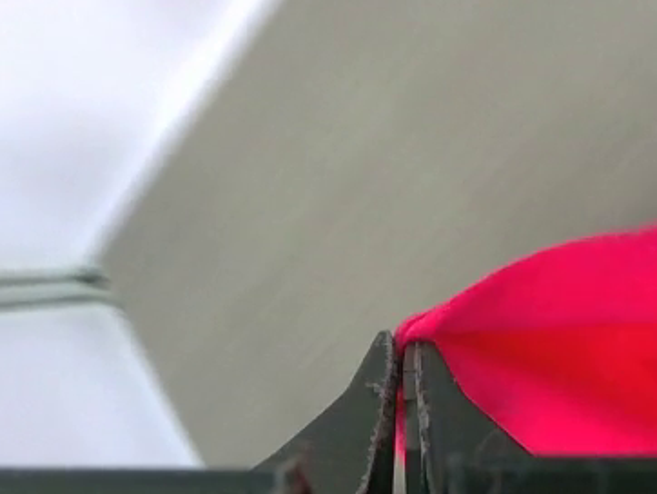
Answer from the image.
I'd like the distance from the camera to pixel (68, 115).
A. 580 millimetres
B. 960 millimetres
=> A
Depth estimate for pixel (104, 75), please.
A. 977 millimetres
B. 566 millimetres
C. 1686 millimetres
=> B
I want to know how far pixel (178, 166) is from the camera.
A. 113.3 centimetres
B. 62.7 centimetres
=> B
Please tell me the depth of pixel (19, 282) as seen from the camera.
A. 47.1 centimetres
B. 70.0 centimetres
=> B
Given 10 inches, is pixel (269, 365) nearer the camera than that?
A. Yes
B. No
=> B
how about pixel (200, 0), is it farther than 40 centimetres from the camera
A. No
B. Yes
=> B
